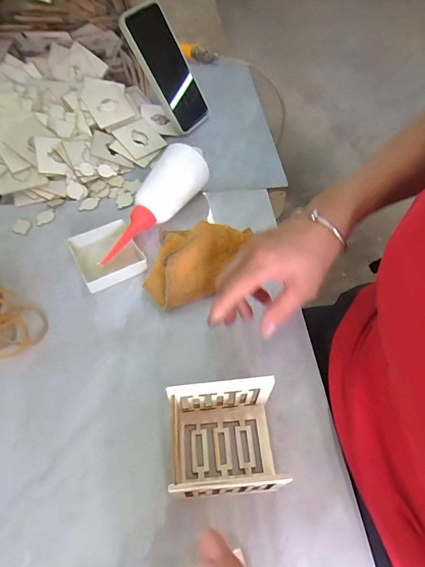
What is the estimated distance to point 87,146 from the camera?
0.521 metres

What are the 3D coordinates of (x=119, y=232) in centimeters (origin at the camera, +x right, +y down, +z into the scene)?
(-11.5, -6.3, 44.2)

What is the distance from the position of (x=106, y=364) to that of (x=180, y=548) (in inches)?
6.47

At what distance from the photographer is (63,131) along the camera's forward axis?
1.773 ft

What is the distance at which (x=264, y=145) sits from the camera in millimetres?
540

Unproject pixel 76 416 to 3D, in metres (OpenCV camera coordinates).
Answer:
(-0.121, 0.118, 0.316)

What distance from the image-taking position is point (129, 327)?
0.368 m

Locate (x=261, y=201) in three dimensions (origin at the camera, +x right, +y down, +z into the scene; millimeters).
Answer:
(65, -110, 479)

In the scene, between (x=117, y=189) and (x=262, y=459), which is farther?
(x=117, y=189)

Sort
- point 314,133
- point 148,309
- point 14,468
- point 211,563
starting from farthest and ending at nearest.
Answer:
point 314,133, point 148,309, point 14,468, point 211,563

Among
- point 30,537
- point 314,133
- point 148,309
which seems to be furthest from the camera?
point 314,133

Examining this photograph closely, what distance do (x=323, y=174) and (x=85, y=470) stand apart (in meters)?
1.736

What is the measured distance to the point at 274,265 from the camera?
0.937 feet

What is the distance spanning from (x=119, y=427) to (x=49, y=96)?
20.66 inches

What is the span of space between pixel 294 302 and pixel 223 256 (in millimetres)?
110

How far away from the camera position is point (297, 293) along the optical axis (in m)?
0.295

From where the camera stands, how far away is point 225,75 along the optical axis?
702 millimetres

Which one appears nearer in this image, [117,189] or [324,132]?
[117,189]

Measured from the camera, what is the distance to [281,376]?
0.333 meters

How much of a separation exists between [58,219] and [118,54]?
0.396 meters

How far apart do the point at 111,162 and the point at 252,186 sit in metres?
0.214

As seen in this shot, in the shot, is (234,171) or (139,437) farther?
(234,171)

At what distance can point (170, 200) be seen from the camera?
17.09 inches
